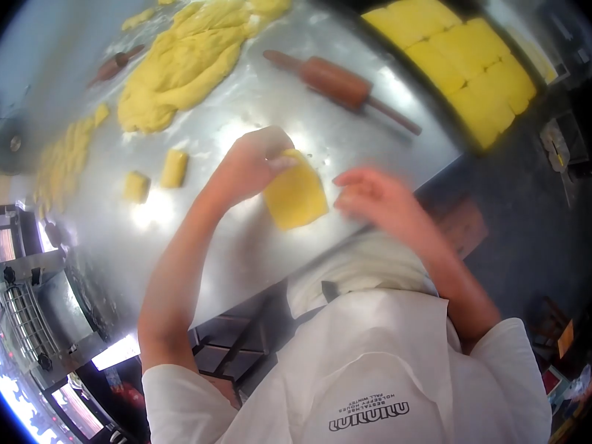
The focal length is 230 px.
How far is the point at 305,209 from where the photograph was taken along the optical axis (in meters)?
0.394

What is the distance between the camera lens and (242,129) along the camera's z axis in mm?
401

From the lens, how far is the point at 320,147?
1.293ft

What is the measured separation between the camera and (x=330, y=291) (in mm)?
388

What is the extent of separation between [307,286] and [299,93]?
393 millimetres

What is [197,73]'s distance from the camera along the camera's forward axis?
1.198ft

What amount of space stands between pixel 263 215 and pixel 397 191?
237mm

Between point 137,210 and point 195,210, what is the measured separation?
34.7 cm

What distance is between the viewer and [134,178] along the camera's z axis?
0.462m

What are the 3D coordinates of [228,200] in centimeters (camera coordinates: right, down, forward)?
(-8.4, -2.7, 27.1)

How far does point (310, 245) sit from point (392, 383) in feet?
0.899

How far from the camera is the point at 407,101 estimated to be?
0.352 meters

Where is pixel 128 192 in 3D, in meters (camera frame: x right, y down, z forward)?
(-0.433, -0.072, 0.470)

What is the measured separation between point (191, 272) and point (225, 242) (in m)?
0.149

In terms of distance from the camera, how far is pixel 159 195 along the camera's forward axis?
1.497 feet

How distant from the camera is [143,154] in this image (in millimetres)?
448

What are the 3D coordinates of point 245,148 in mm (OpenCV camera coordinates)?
(-63, -92, 271)

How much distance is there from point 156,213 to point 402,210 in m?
0.503
